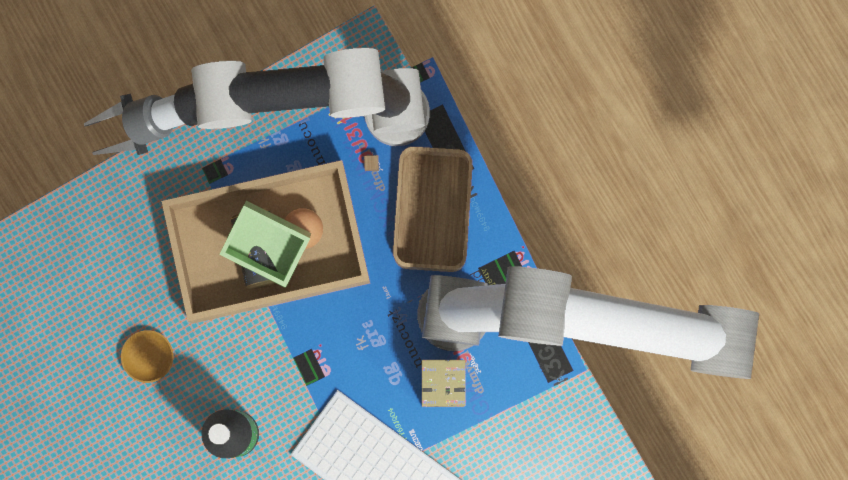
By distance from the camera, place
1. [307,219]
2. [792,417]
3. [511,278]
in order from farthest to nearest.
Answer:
[792,417] → [307,219] → [511,278]

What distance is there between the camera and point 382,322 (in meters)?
3.510

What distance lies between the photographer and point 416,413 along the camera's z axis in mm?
3497

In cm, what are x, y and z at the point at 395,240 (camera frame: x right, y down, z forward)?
(-4.6, 0.1, 347.0)

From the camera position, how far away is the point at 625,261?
4426 millimetres

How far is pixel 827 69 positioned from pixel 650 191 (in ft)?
1.488

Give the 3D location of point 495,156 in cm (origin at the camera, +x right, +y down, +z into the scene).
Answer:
(14.9, -17.4, 444.5)

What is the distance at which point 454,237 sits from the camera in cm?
352.0

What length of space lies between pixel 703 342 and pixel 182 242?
0.917 metres

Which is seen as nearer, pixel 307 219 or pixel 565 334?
pixel 565 334

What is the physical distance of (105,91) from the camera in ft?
14.623

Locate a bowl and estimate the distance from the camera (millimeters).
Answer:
(147, 356), 3502 millimeters

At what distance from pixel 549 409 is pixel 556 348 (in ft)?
0.331

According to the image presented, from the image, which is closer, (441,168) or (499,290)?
(499,290)

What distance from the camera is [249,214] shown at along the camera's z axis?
3.443m

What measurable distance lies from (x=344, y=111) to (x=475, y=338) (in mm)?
440

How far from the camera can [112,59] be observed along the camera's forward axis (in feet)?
14.642

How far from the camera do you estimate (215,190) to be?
345.4cm

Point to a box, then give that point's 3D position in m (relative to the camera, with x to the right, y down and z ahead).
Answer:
(443, 383), at (0.030, 0.223, 3.312)
